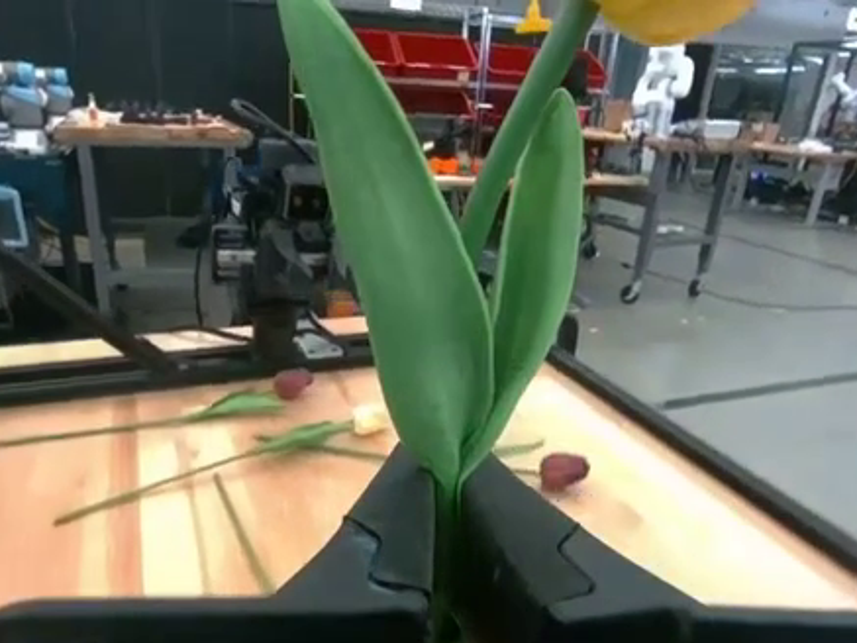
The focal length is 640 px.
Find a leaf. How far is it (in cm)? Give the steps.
Location: (420, 296)
Edges: (344, 250), (451, 218)
Apparent size = √((451 - 344)² + (250 - 218)²) = 112 px
Real size ≈ 1.6 cm
Depth = focal length · real size / apparent size = 640 · 1.6 / 112 = 9.1 cm
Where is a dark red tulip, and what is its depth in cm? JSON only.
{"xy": [565, 467], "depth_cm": 59.3}
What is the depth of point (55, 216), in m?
2.557
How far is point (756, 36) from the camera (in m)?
4.901
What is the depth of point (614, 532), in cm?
55.1
